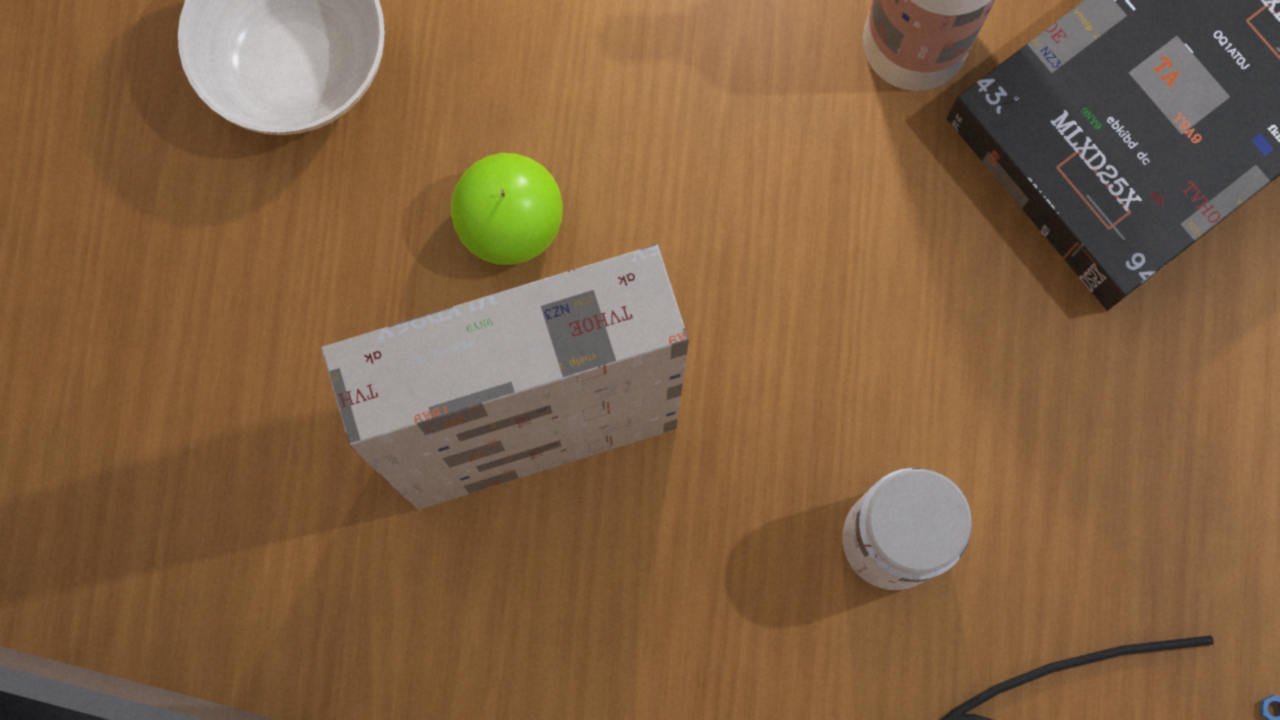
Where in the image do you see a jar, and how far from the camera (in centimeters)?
[907,529], 118.4 centimeters

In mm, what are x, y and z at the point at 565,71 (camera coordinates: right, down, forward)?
(-53, -205, 1371)

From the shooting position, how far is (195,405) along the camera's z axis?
4.353 ft

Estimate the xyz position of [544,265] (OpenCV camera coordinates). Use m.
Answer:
(-0.067, -0.066, 1.345)

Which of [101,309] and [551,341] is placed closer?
[551,341]

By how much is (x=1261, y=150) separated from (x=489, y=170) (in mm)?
524

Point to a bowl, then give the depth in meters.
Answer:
[281,59], 1.368 meters

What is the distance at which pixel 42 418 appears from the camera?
52.16 inches

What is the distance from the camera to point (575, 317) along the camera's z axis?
3.316 ft

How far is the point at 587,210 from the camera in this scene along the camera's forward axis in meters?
1.353

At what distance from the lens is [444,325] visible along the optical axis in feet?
3.313

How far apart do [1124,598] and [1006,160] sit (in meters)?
0.308

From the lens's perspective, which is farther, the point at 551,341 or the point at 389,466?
the point at 389,466

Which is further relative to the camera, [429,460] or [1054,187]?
[1054,187]

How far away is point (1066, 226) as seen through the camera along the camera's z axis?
1300 mm

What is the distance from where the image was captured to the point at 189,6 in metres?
1.322

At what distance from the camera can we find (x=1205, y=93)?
1316mm

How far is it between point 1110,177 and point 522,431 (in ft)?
1.499

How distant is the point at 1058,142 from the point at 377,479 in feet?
1.699
